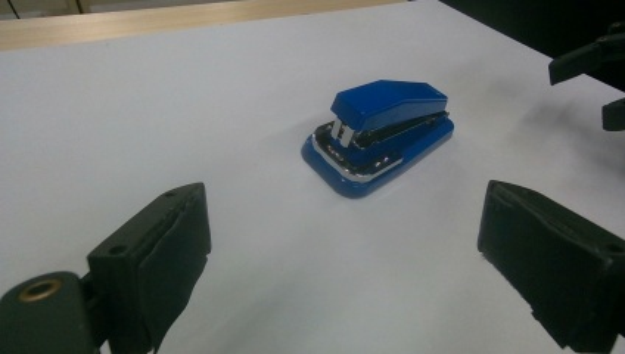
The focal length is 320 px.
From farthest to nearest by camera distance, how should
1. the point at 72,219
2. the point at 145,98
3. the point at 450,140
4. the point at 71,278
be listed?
the point at 450,140
the point at 145,98
the point at 72,219
the point at 71,278

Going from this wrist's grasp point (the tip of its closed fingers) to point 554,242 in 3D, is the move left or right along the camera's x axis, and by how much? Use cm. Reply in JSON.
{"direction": "right", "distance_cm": 4.3}

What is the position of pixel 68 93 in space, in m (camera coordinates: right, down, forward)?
(-0.172, -0.059, 0.223)

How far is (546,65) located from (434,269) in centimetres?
41.1

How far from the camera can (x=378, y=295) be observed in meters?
0.17

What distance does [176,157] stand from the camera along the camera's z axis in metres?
0.20

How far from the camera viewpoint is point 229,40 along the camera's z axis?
0.32 m

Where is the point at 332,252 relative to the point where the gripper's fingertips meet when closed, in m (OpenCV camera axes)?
(0.001, 0.035, 0.065)

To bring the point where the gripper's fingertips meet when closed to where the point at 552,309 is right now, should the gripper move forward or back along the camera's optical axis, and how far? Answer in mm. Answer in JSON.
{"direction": "back", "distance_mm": 43}

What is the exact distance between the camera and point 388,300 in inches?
6.53

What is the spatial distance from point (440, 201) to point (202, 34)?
0.27 meters

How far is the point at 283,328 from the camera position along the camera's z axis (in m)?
0.15

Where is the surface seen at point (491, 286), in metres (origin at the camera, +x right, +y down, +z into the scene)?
(0.103, 0.063, 0.182)

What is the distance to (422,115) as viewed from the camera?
0.25 metres

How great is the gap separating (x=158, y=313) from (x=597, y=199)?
0.32m

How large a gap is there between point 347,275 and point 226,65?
0.21 metres

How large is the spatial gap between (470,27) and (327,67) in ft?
1.00

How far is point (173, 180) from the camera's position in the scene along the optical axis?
0.629 ft

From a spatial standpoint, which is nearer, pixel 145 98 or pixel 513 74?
pixel 145 98

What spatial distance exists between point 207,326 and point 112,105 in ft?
0.56

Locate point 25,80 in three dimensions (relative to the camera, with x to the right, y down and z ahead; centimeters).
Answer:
(-20.2, -6.8, 22.4)

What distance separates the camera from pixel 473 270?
188mm

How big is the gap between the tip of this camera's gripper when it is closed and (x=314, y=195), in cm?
9.0

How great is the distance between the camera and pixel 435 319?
0.536ft

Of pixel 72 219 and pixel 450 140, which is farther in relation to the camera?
pixel 450 140

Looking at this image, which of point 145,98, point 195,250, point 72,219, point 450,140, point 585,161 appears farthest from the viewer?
point 585,161

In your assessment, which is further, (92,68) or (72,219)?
(92,68)
